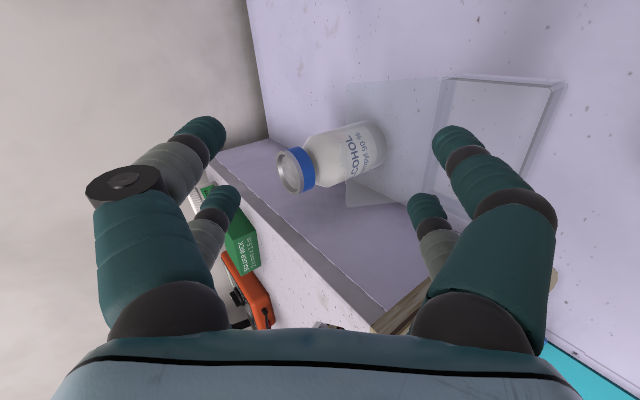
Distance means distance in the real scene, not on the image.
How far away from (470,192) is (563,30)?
5.27 inches

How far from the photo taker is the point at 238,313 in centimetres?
66.0

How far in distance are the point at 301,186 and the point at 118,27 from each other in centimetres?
33.5

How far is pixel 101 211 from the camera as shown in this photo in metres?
0.062

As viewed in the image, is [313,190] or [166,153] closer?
[166,153]

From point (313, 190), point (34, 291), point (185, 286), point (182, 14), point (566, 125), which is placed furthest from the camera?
point (34, 291)

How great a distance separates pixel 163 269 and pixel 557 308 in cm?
25.9

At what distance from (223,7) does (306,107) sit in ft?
0.674

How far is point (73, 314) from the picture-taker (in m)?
0.430

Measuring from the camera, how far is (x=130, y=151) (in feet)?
1.273

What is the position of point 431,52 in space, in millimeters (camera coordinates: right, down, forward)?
(85, -113, 197)

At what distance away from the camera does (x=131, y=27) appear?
0.336 meters

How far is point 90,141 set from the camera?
0.356 metres

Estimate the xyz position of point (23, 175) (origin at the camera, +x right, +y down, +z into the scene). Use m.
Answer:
(-0.379, -0.031, 0.330)

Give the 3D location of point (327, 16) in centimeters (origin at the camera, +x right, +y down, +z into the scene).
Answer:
(0.8, -19.0, 26.7)

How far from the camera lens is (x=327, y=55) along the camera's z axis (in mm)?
288

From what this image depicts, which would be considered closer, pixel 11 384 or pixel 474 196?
pixel 474 196

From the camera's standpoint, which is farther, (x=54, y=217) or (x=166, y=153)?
(x=54, y=217)

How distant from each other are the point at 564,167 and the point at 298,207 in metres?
0.216

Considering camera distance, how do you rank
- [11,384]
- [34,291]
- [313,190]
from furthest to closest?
[11,384] → [34,291] → [313,190]

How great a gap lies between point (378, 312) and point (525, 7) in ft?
0.662

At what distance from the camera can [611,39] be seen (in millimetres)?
127

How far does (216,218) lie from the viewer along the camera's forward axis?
0.117 m
